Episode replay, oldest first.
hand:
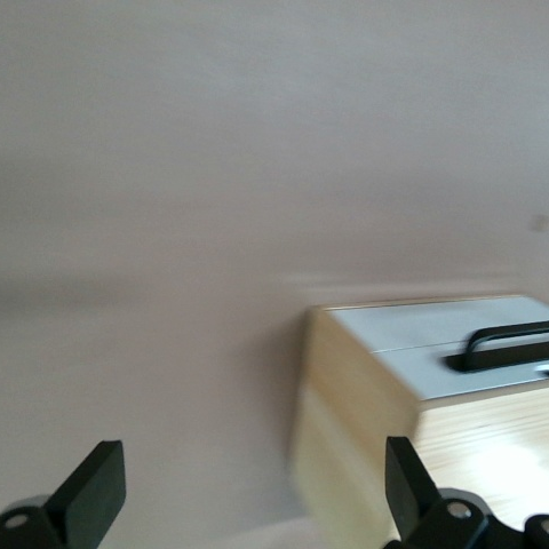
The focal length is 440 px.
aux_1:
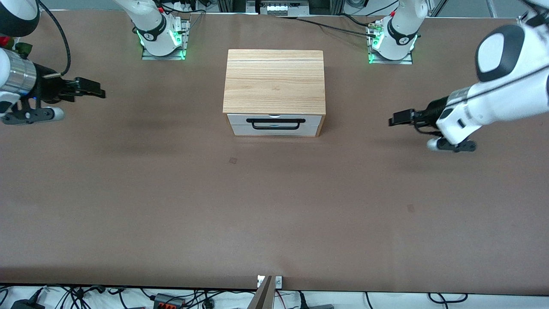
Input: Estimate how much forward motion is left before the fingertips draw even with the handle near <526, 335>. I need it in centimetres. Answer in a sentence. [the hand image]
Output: I'd say 26.1 cm.
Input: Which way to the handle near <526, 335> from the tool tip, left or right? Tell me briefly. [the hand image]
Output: From what I can see, right.
